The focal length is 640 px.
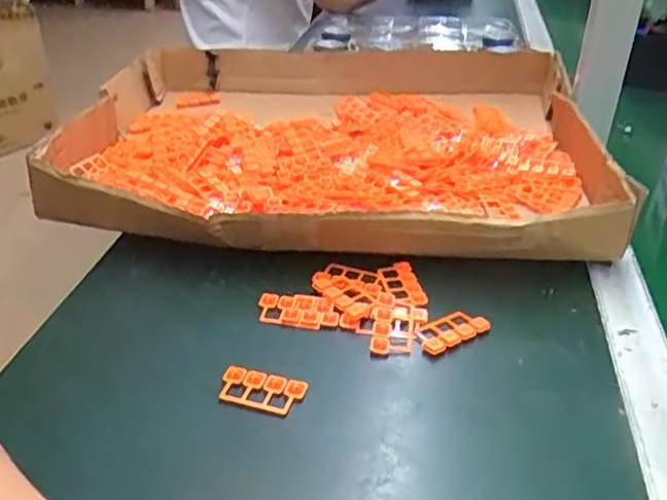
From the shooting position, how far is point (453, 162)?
0.633 meters

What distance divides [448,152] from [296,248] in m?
0.215

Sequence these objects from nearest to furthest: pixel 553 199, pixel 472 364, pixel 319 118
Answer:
pixel 472 364 < pixel 553 199 < pixel 319 118

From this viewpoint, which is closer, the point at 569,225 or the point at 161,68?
the point at 569,225

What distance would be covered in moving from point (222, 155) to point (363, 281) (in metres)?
0.219

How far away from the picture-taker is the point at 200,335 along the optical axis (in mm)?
474

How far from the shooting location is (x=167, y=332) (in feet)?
1.565

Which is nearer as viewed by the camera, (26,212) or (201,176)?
(201,176)

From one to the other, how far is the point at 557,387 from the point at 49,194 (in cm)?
42.1

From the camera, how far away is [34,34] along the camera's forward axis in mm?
2327

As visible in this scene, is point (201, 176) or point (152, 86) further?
point (152, 86)

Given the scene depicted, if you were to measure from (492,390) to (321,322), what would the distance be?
0.126 meters

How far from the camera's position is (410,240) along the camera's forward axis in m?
0.512

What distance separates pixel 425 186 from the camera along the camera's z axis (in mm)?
607

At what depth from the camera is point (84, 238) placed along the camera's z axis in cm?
230.4

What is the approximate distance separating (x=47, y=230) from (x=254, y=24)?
138.8 cm

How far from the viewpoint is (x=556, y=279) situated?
0.511m

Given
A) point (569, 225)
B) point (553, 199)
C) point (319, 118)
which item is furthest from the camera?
point (319, 118)

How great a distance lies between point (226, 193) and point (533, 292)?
10.87 inches

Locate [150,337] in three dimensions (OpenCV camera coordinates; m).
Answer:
(-0.135, 0.065, 0.476)

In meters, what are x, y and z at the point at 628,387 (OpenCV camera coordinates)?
(0.193, 0.090, 0.420)

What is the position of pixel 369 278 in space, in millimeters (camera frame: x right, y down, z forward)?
(28, 22, 505)

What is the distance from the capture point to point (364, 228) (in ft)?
1.649
